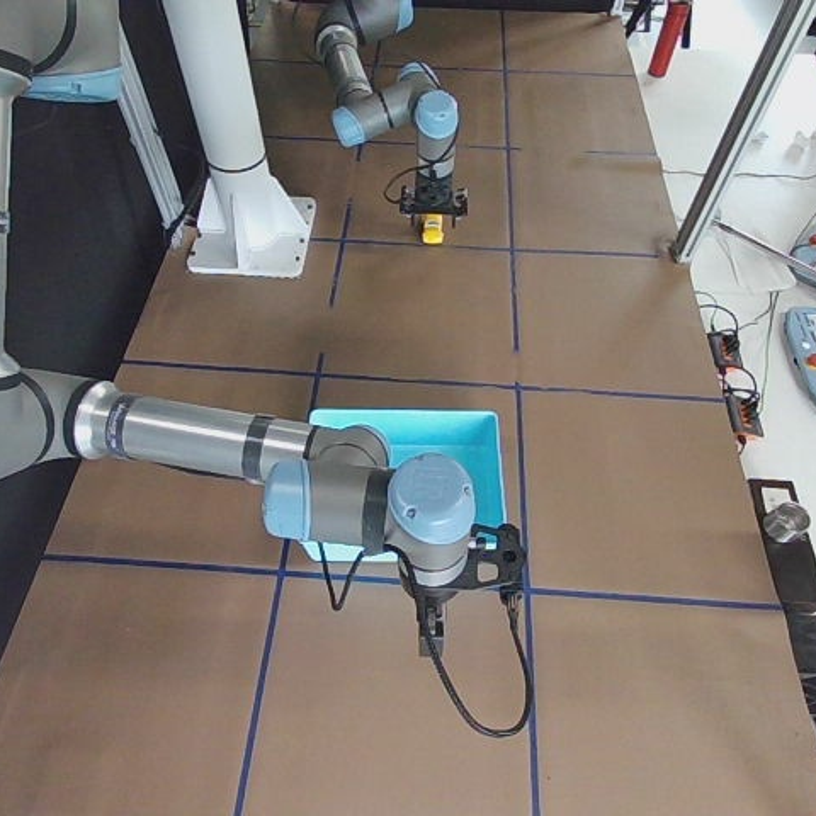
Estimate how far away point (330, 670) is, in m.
0.94
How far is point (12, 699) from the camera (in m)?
0.92
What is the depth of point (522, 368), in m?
1.26
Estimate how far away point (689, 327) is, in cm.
132.9
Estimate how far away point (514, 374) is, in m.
1.26
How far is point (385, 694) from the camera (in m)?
0.92
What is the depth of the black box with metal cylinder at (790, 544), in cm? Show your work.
True size ≈ 22.6 cm
Endpoints: (774, 480), (807, 607)
Size in the image = √((807 − 774)² + (607 − 480)²) = 131 px
Focal length ≈ 630 px
Depth = focal length × true size ÷ size in the image = 630 × 22.6 ÷ 131 = 108.7 cm
